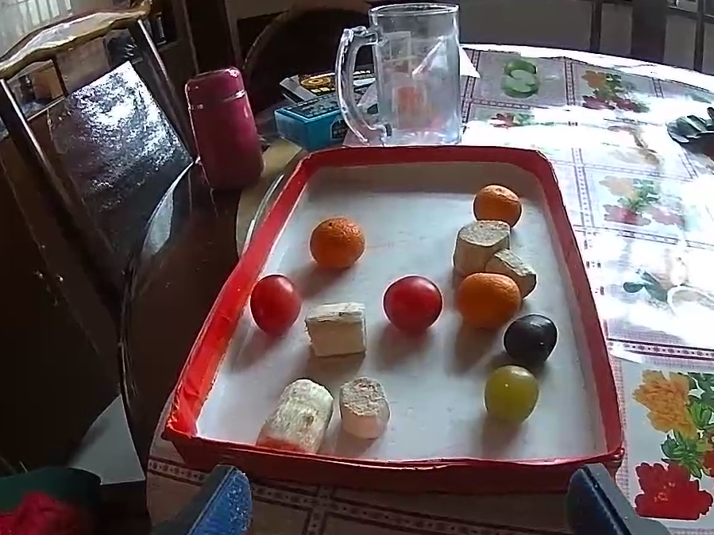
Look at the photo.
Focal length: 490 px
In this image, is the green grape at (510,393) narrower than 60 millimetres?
yes

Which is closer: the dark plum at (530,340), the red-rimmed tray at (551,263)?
the dark plum

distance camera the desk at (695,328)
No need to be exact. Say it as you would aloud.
two hundred sixty-eight millimetres

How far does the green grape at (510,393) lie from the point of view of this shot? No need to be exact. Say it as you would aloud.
two hundred seventeen millimetres

